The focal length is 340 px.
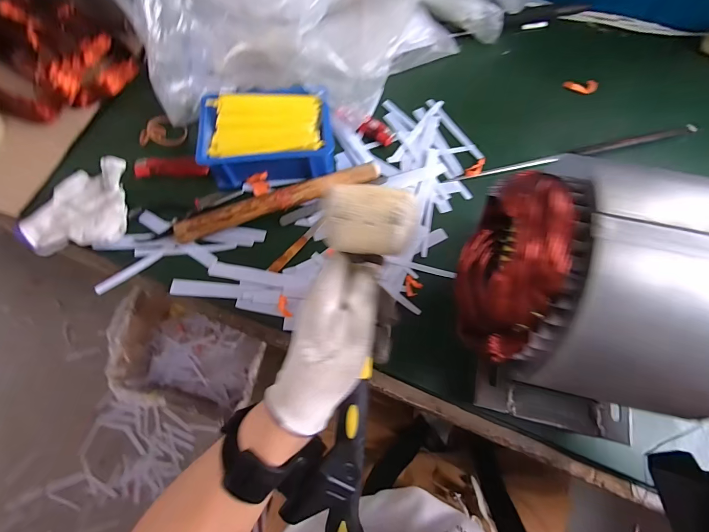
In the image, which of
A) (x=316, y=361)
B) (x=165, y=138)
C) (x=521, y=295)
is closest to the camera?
(x=521, y=295)

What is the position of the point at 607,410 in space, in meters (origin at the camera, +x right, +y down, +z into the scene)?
(0.224, 0.128, 0.298)

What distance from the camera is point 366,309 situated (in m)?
0.231

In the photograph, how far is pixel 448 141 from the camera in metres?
0.427

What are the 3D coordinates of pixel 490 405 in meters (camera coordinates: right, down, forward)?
(0.122, 0.125, 0.301)

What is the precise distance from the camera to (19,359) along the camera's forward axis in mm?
1275

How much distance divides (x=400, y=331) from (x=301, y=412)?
163 mm

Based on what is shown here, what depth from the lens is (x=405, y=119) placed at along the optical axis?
444 mm

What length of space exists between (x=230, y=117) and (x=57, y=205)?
0.214 meters

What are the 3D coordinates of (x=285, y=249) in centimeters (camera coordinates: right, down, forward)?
(-7.7, -1.8, 37.9)

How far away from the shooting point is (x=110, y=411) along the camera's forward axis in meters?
1.070

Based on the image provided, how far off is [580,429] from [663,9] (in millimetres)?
590

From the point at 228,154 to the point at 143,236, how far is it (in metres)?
0.135

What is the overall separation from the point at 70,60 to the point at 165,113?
0.527ft

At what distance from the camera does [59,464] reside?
1.092 metres

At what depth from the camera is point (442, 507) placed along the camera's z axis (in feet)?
1.007

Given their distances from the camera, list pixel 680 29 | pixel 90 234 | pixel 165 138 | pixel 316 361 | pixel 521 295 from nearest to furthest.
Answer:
pixel 521 295 < pixel 316 361 < pixel 90 234 < pixel 165 138 < pixel 680 29

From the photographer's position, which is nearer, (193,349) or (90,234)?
(90,234)

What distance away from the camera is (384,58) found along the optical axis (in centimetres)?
43.8

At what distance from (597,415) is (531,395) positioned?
5.8cm

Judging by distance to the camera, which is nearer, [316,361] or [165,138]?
[316,361]

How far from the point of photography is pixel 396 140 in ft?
1.410

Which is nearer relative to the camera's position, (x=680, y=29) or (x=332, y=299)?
(x=332, y=299)
